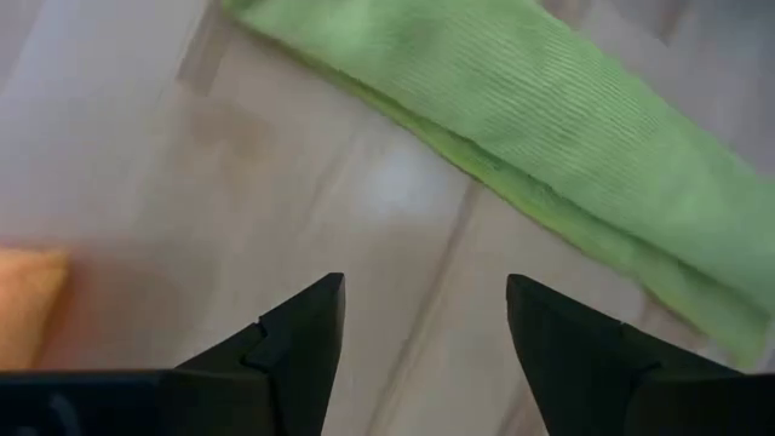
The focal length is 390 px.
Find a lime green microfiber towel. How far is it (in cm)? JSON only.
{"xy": [528, 108], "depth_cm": 14.2}
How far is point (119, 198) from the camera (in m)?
0.137
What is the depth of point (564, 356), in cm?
7.6
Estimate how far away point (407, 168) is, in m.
0.156
